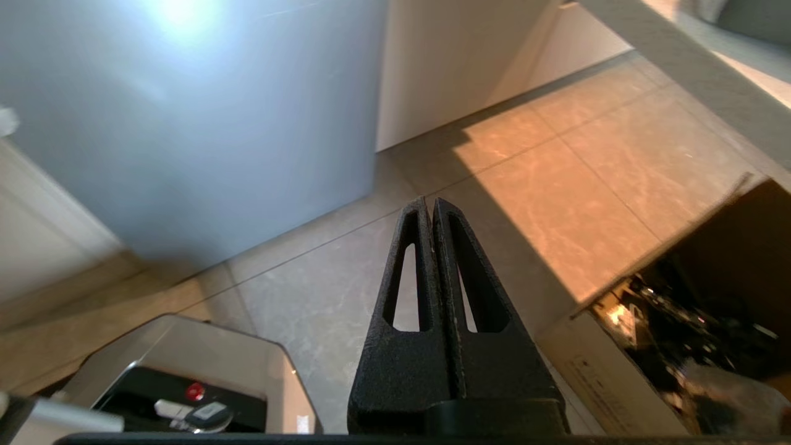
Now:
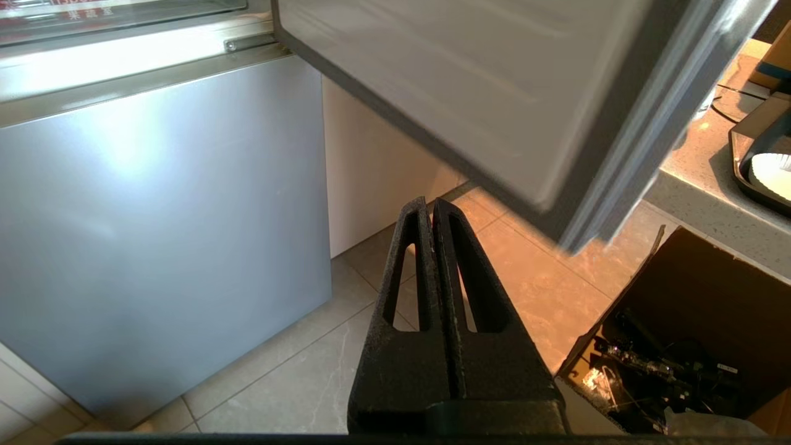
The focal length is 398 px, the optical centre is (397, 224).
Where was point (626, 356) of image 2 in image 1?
[661, 300]
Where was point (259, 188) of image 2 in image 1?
[312, 67]
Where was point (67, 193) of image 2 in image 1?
[114, 47]
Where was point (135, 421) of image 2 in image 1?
[182, 277]
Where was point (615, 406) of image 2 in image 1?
[634, 344]
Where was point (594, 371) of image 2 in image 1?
[622, 307]
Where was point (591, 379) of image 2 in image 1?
[616, 314]
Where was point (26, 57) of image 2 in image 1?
out of view
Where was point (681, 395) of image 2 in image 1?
[705, 347]
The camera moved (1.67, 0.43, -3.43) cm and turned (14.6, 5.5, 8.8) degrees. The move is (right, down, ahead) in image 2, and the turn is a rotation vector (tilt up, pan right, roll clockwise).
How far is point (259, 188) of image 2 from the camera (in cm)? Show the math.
In image 1: (312, 67)
Lens distortion: small
Corrected for the turn = (312, 67) rotated by (-14.6, -5.5, -8.8) degrees = (263, 190)
Disparity in x = 263 - 259 = 4 px, too small to triangulate
Depth ≈ 77.9 cm
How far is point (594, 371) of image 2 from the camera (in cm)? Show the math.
In image 1: (622, 307)
Lens distortion: small
Corrected for the turn = (622, 307) rotated by (-14.6, -5.5, -8.8) degrees = (607, 378)
Disparity in x = 607 - 594 = 13 px
Pixels from centre = 607 - 397 = 210 px
Depth = (focal length · move right - pixels from centre · move ahead) / disparity = (398 · 1.67 - 210 · (-3.43)) / 13 = (664.66 - (-720.3)) / 13 = 1384.96 / 13 = 106.5 cm
